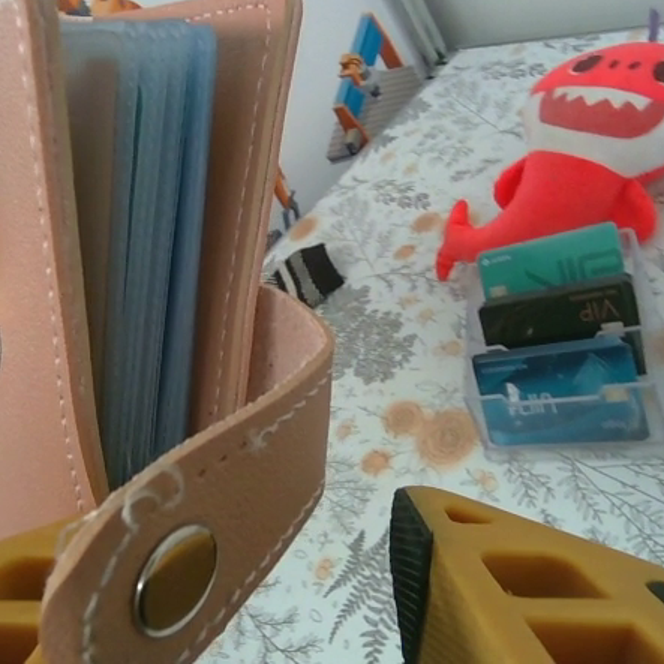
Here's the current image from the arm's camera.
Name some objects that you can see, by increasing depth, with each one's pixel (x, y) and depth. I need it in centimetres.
1. blue card: [583, 391], 33.3 cm
2. black VIP card: [580, 311], 34.6 cm

